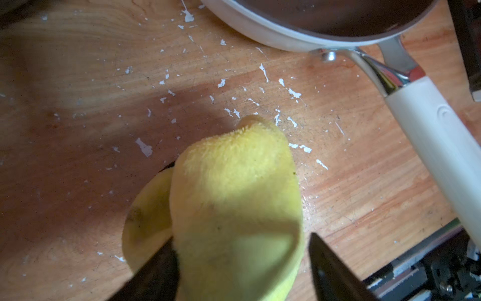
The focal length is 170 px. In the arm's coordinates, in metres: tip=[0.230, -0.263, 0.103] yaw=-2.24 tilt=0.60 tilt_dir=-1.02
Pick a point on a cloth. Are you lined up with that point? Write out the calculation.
Cloth: at (234, 195)
Spot straight below the gripper: (224, 203)
Gap right in the picture ~ -0.008 m (as if seen from straight overhead; perspective puts the point's pixel right of the landing spot)
Gap up in the picture ~ 0.027 m
Picture right, in the arm's axes = (cos(yaw), sin(yaw)) = (cos(-2.24), sin(-2.24)) = (-0.620, -0.784)
Picture up, in the arm's axes = (-sin(yaw), cos(yaw)) = (0.784, -0.620)
Move = gap right * picture right + gap up * picture up = -0.008 * (-0.620, -0.784) + 0.027 * (0.784, -0.620) = (0.026, -0.010) m
New position = tip + move = (0.230, -0.263) + (0.026, -0.010) = (0.256, -0.273) m
Distance to move = sqrt(0.026**2 + (-0.010)**2) = 0.028 m
Lined up (within 0.02 m)? 0.028 >= 0.02, so no
